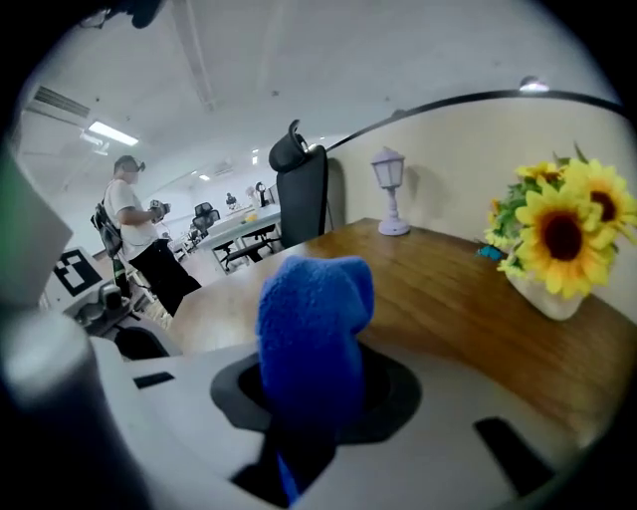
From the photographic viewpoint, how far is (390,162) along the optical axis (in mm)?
252

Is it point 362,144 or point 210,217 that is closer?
point 362,144

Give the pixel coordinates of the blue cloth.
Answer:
(312, 339)

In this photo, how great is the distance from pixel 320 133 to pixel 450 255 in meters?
4.277

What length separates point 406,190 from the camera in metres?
0.321

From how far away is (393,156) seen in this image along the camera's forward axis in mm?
247

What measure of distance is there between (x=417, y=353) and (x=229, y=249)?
9.558 feet

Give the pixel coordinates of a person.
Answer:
[128,235]

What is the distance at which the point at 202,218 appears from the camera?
2.288 meters

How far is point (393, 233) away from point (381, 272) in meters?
0.141

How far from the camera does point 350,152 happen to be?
0.432 metres

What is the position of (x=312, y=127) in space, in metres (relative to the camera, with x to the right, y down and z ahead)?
(-0.179, -3.122, 2.993)

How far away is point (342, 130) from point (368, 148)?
4.169 m

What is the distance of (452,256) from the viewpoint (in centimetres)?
20.6

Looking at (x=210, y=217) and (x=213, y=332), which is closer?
(x=213, y=332)

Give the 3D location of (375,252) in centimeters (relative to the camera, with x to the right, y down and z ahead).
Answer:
(11.0, -0.8, 28.2)

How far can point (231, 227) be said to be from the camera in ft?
3.518

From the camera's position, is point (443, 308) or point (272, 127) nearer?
point (443, 308)

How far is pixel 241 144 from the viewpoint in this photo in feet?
9.119
